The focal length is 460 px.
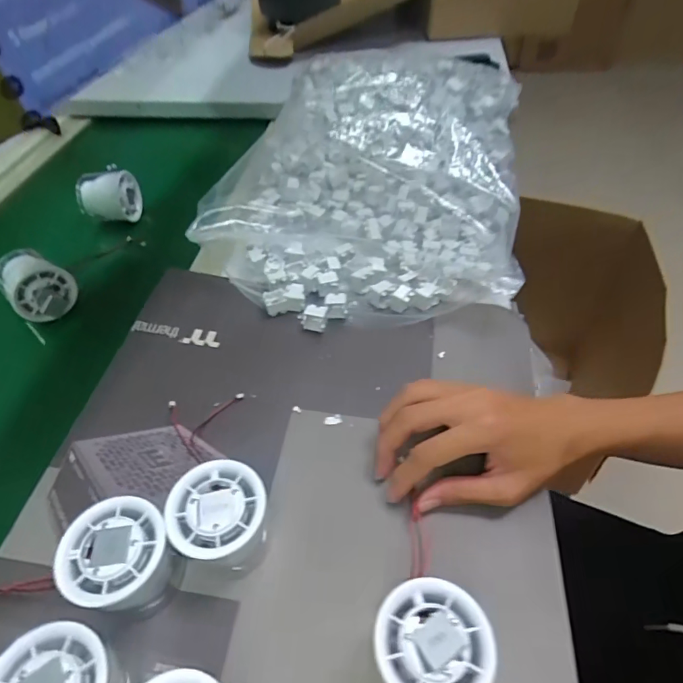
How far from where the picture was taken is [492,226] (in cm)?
50.8

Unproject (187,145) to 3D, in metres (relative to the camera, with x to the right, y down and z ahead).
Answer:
(-0.272, -0.348, 0.819)

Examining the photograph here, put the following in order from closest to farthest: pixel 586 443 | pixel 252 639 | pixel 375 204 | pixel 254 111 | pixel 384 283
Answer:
1. pixel 252 639
2. pixel 586 443
3. pixel 384 283
4. pixel 375 204
5. pixel 254 111

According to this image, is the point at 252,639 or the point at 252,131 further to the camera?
the point at 252,131

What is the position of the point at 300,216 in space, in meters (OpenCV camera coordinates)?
(-0.046, -0.142, 0.525)

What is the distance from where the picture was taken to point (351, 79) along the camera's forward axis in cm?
54.6

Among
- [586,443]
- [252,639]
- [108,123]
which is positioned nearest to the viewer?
[252,639]

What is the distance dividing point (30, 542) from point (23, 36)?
301mm

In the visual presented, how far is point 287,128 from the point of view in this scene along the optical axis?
55.5 centimetres

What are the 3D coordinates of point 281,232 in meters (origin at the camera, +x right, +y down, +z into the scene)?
(-0.062, -0.113, 0.480)

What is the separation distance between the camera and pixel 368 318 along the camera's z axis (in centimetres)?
44.0

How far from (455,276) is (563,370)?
37.55 inches

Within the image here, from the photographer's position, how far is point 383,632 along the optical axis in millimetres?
232

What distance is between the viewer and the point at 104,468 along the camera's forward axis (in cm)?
34.5

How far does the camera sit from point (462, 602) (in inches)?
9.44

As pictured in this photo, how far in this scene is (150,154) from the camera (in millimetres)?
871

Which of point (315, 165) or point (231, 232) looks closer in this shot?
point (231, 232)

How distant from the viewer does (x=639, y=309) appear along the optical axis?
119.3 cm

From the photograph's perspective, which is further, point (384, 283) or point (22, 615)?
point (384, 283)

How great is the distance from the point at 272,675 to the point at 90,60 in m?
0.35

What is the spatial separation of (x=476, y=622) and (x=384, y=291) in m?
0.28

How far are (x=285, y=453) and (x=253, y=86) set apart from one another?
740 millimetres

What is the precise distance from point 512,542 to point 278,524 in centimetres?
19.2
